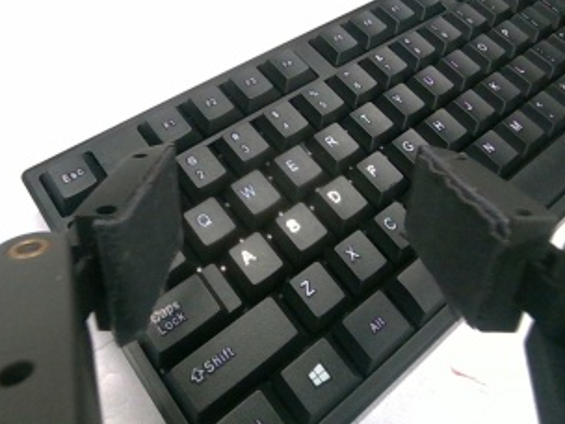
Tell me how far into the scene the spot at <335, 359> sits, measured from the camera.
Estimated at 118 mm.
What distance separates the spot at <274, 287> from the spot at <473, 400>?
Around 76 mm.
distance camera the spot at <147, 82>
Depth: 181 mm.
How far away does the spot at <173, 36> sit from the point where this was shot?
Maybe 197 mm.
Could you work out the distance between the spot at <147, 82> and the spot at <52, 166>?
That's roughly 66 mm.
